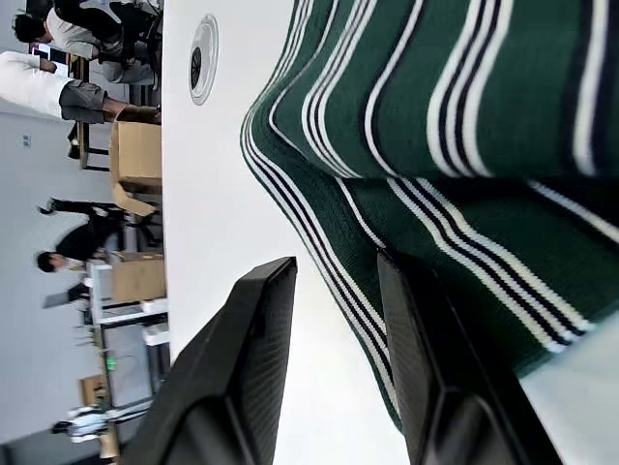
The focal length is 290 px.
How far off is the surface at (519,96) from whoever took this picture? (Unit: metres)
approximately 0.069 m
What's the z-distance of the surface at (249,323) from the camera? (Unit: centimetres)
approximately 6.2 cm
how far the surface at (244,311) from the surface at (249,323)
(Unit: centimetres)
approximately 0.4 cm
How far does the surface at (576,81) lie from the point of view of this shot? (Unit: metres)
approximately 0.064 m
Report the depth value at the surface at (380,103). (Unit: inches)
approximately 3.3 in
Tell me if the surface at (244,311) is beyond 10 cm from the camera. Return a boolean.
false
